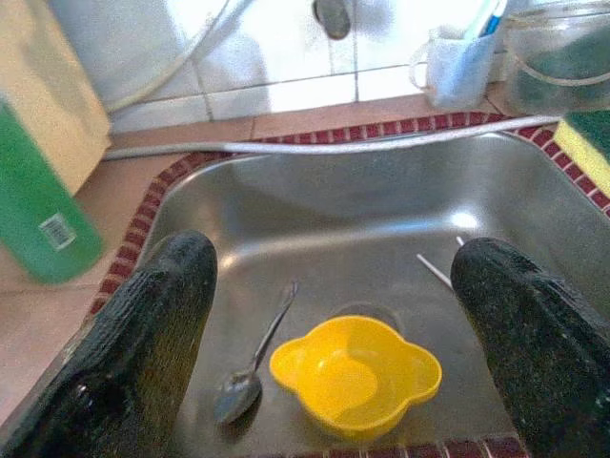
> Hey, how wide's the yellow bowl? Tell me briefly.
The yellow bowl: about 0.109 m.
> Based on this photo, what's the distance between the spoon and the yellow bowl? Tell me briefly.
~0.112 m
